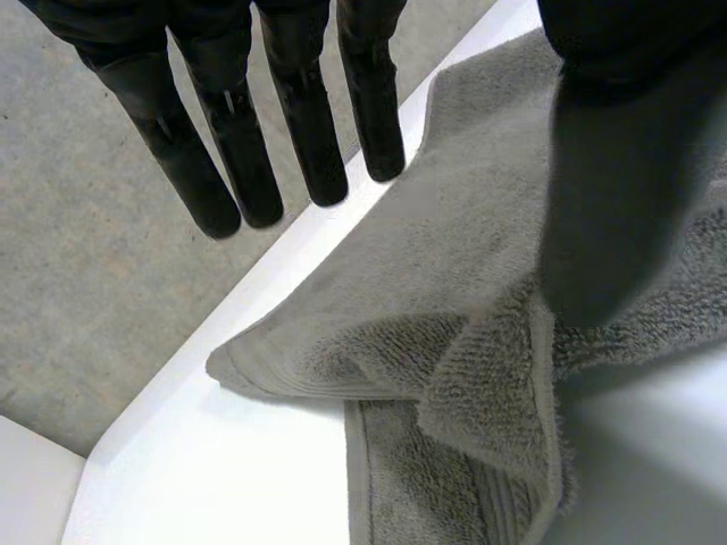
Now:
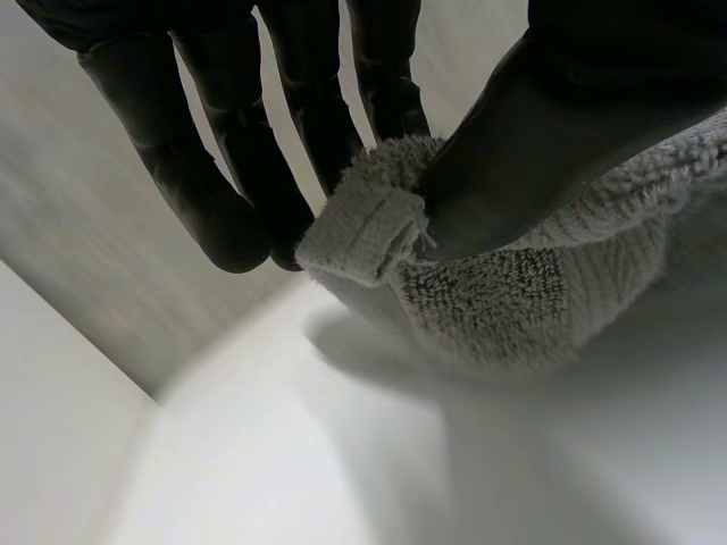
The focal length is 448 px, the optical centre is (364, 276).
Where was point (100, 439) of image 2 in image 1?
[30, 517]
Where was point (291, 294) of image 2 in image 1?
[212, 328]
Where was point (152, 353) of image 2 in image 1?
[81, 414]
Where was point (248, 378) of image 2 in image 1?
[174, 421]
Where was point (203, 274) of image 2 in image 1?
[120, 324]
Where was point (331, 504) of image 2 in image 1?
[241, 530]
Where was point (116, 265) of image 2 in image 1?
[23, 333]
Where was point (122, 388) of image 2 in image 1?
[52, 458]
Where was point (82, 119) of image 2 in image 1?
out of view
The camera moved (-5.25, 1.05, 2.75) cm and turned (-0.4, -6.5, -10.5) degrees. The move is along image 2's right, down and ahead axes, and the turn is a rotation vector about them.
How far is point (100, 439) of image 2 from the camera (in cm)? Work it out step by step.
Match in image 1: (30, 517)
Lens distortion: small
With the camera's turn undone = (30, 517) rotated by (0.4, 6.5, 10.5) degrees = (70, 440)
Disparity in x = 70 − 100 = -30 px
Pixels from centre = 70 − 364 = -294 px
Depth = (focal length × move right − pixels from centre × move ahead) / disparity = (448 × (-5.25) − (-294) × 2.75) / (-30) = (-2352 − (-808.5)) / (-30) = -1543.5 / (-30) = 51.5 cm
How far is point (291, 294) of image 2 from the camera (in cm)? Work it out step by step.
Match in image 1: (212, 328)
Lens distortion: small
With the camera's turn undone = (212, 328) rotated by (0.4, 6.5, 10.5) degrees = (260, 300)
Disparity in x = 260 − 291 = -31 px
Pixels from centre = 260 − 364 = -104 px
Depth = (focal length × move right − pixels from centre × move ahead) / disparity = (448 × (-5.25) − (-104) × 2.75) / (-31) = (-2352 − (-286)) / (-31) = -2066 / (-31) = 66.6 cm
